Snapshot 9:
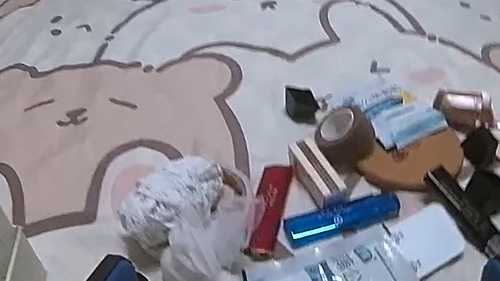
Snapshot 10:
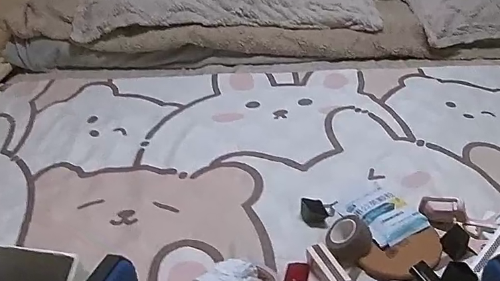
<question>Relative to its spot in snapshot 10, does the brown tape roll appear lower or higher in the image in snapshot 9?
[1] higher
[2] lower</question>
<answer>1</answer>
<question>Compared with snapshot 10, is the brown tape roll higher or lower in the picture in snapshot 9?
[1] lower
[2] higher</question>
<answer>2</answer>
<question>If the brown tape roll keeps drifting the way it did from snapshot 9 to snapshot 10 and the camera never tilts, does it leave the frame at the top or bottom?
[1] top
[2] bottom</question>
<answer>2</answer>
